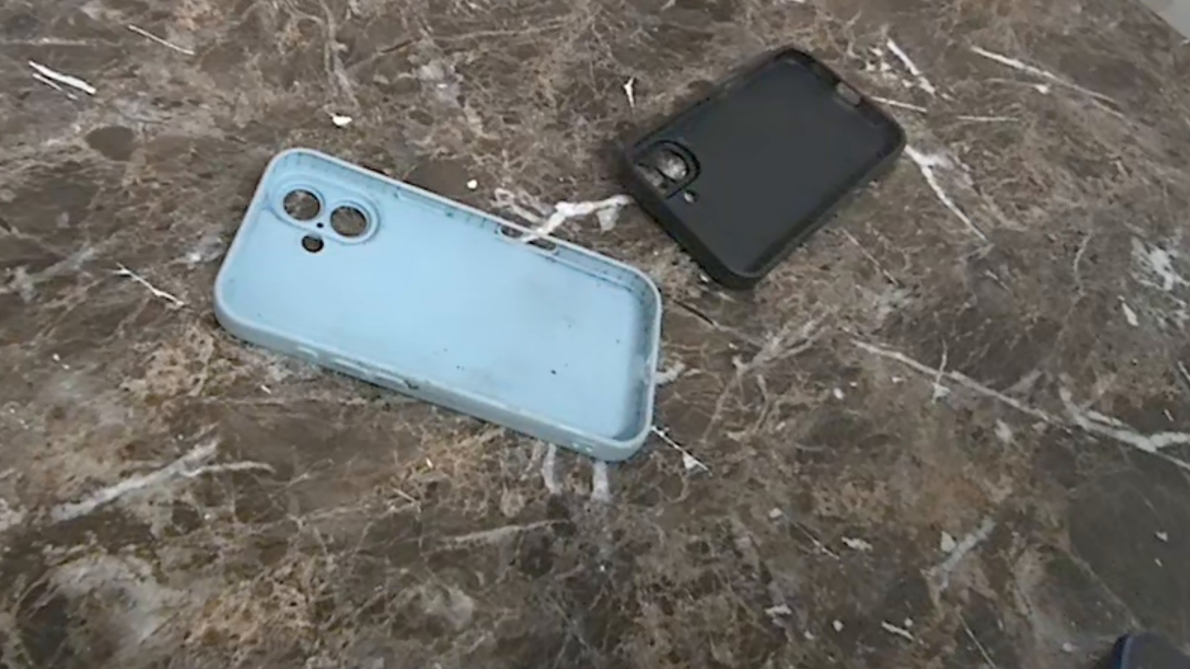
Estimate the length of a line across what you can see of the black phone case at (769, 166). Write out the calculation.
True span ≈ 7.5 cm
Edge pixels: (704, 93), (821, 225)
Apparent span = √((821 − 704)² + (225 − 93)²) = 176 px
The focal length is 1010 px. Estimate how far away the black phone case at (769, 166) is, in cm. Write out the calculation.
Depth = focal length × true span ÷ apparent span = 1010 × 7.5 ÷ 176 = 43.0 cm
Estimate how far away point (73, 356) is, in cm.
30.7
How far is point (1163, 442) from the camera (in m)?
0.40
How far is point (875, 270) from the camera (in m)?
0.42
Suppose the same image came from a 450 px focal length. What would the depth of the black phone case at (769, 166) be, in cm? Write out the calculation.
Depth = focal length × true span ÷ apparent span = 450 × 7.5 ÷ 176 = 19.2 cm
